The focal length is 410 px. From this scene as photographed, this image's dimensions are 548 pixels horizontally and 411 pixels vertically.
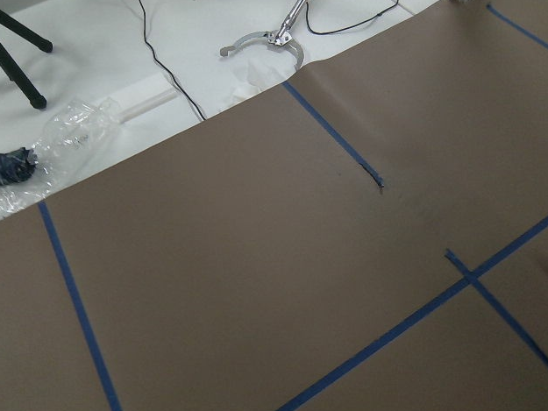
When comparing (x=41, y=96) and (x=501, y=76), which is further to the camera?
(x=41, y=96)

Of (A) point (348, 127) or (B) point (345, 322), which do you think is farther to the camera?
(A) point (348, 127)

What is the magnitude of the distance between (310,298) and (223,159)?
235 mm

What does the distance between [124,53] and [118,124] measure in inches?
8.44

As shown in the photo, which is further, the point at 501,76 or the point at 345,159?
the point at 501,76

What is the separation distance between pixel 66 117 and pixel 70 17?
364 mm

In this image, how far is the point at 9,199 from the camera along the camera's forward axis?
667 millimetres

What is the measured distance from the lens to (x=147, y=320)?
46.7cm

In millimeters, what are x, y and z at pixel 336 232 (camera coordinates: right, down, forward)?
(78, 34, 514)

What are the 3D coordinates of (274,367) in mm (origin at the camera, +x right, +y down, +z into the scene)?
(0, 173, 434)

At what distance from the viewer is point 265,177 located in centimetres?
56.2

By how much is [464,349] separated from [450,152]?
0.268 meters

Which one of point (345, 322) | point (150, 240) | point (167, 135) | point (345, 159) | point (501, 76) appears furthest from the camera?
point (167, 135)

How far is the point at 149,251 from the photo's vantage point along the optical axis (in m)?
0.512

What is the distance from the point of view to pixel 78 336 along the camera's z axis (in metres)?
0.461

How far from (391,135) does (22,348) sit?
54.1 centimetres

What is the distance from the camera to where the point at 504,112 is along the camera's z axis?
0.603 m

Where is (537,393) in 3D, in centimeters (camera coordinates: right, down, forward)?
(26.7, 19.1, 40.9)

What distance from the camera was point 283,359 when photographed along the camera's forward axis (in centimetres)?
43.8

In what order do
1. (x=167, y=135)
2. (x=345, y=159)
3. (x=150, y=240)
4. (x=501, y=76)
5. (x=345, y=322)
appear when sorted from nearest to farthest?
(x=345, y=322)
(x=150, y=240)
(x=345, y=159)
(x=501, y=76)
(x=167, y=135)

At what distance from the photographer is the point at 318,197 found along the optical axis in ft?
1.777

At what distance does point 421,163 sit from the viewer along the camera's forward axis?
56.3 centimetres

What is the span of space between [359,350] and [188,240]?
243 millimetres
